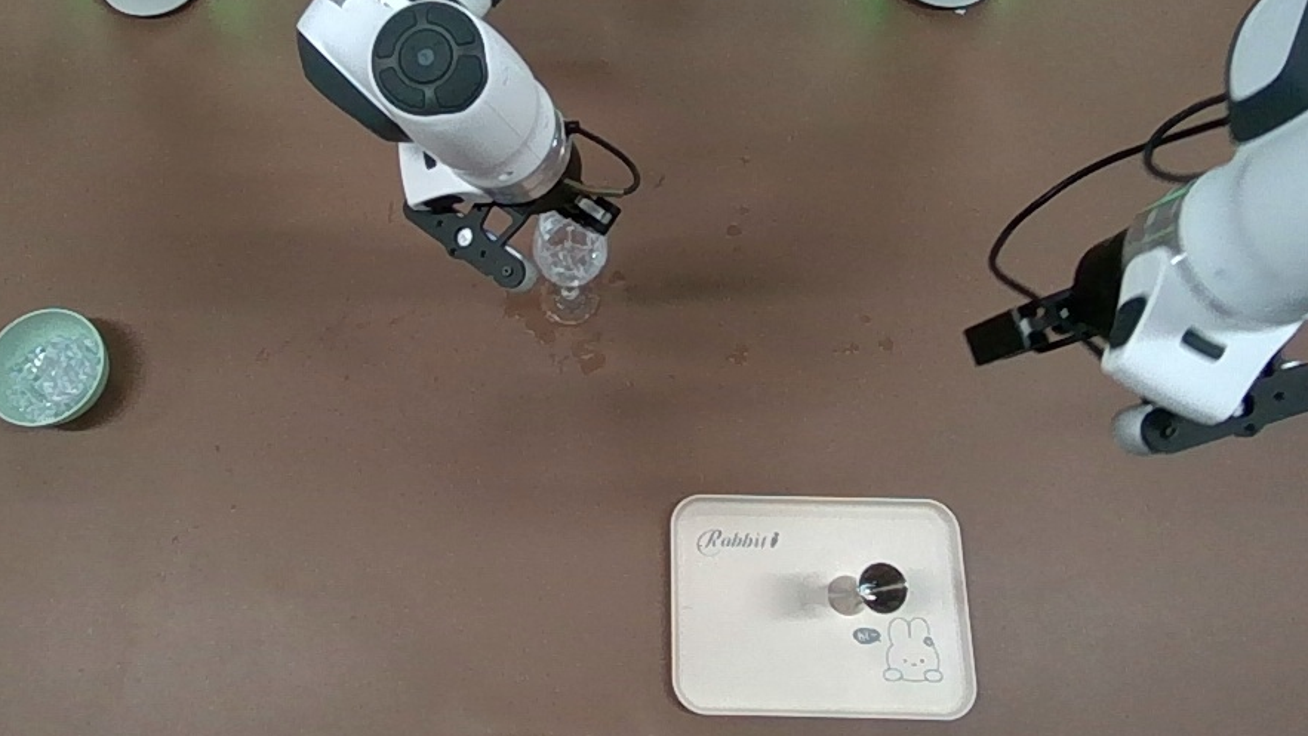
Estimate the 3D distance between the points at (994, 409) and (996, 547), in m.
0.152
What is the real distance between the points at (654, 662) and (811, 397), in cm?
33.7
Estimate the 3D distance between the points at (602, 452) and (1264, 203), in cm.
71.8
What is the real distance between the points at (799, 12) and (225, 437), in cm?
89.3
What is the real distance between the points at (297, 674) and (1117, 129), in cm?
115.4
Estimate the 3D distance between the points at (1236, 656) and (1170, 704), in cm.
8.6
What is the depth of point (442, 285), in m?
1.155
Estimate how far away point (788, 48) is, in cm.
126.0
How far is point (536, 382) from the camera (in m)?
1.111
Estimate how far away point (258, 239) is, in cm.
118.0
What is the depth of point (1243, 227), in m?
0.460
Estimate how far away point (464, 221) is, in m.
0.752
